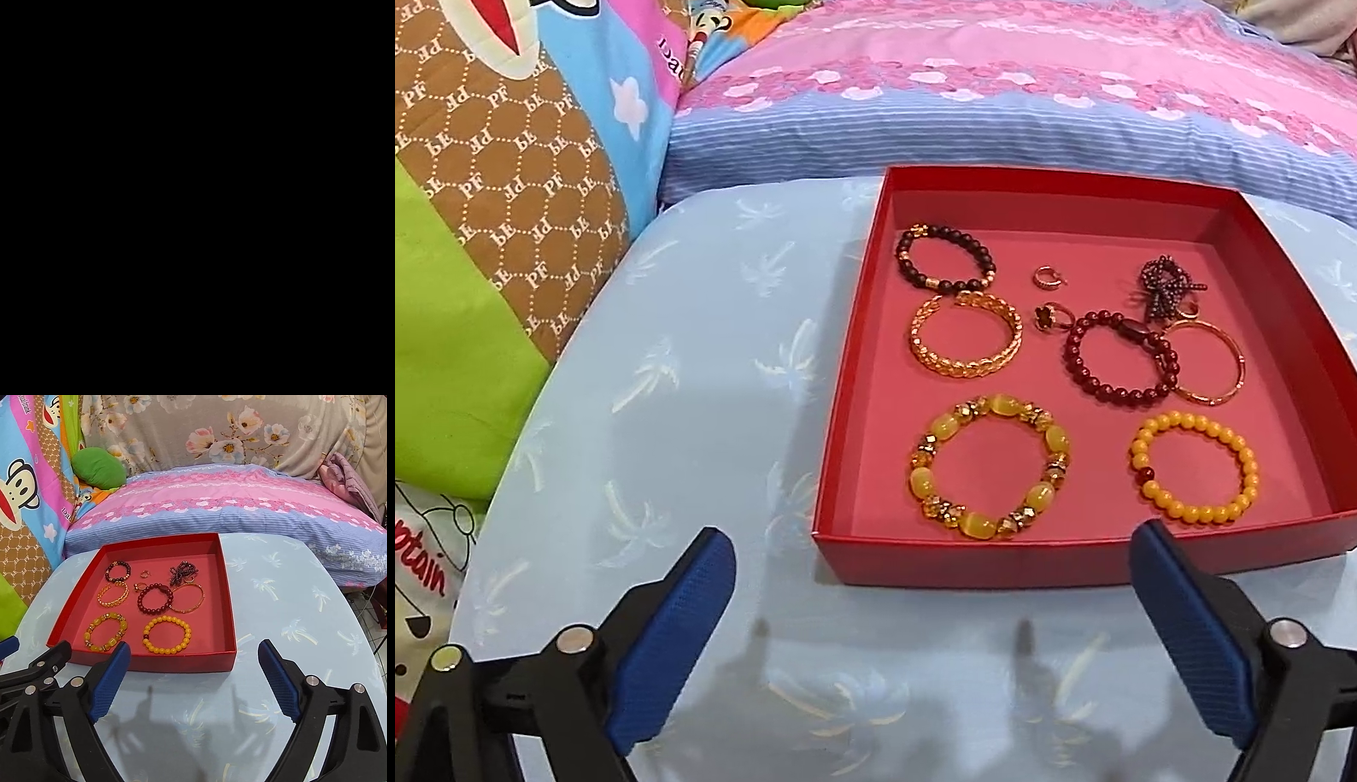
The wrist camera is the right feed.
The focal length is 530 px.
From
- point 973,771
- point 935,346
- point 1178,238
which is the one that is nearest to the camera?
point 973,771

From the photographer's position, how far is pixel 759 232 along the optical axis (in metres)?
0.366

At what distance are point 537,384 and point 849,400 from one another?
0.228 metres

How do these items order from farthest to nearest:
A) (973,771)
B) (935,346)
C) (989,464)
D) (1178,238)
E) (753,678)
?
(1178,238)
(935,346)
(989,464)
(753,678)
(973,771)

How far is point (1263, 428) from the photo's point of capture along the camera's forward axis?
0.215 meters

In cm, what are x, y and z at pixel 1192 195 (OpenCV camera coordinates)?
(20.7, -13.1, 28.6)

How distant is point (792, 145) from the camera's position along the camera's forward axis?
0.432 meters

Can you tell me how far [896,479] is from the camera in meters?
0.226

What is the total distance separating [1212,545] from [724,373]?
0.806 ft

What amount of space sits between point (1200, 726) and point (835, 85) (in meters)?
0.558

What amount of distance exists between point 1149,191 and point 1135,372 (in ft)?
0.446

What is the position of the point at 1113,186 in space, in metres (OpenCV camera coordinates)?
(0.150, -0.132, 0.295)

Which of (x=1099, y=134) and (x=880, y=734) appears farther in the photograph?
(x=1099, y=134)

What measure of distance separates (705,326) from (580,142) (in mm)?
183

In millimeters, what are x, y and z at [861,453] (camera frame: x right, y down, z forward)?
(-7, 28, 235)

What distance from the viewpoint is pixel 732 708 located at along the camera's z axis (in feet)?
0.561

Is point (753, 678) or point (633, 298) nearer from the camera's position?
point (753, 678)

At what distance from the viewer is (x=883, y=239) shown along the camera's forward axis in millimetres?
299

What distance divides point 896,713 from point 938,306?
211 millimetres

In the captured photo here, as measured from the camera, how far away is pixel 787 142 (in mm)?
431

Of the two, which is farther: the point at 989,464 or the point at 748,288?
the point at 748,288

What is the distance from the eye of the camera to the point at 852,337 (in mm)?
217

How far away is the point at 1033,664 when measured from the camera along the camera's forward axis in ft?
0.562
